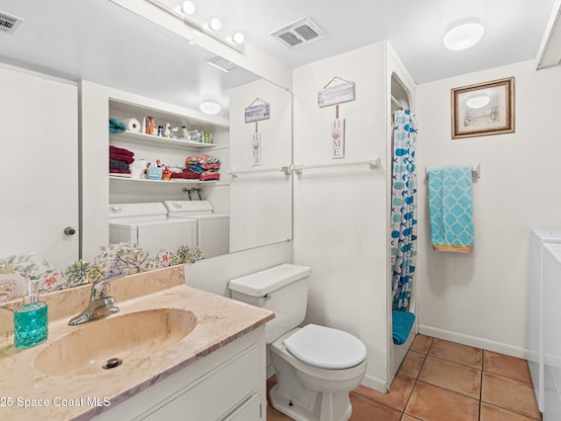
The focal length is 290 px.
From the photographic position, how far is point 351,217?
198cm

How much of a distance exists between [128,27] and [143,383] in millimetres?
1475

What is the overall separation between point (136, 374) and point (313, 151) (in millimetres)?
1739

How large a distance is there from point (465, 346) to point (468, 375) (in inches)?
17.7

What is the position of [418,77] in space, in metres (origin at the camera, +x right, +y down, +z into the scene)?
(1.18, -1.14, 2.41)

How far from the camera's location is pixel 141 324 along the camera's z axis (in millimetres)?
1185

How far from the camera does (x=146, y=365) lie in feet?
2.63

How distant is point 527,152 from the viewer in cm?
209

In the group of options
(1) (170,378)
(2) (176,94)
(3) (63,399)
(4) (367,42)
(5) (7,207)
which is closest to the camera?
(3) (63,399)

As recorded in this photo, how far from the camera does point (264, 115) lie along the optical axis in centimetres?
209

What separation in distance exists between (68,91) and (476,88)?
274 cm

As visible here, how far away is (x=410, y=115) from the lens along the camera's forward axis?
209cm

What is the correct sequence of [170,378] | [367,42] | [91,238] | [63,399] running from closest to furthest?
[63,399]
[170,378]
[91,238]
[367,42]

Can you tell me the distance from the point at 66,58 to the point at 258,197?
4.08 feet

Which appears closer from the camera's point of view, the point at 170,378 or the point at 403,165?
the point at 170,378

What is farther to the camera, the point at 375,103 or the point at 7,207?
the point at 375,103

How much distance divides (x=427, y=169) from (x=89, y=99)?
96.8 inches

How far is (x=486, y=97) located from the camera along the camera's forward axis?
2250 mm

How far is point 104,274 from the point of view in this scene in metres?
1.23

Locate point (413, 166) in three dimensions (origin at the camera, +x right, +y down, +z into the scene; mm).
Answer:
(1055, -348, 2228)

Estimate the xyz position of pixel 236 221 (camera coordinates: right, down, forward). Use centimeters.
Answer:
(-28, 7, 186)

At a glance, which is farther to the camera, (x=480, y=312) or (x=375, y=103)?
(x=480, y=312)

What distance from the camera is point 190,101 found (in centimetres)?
159
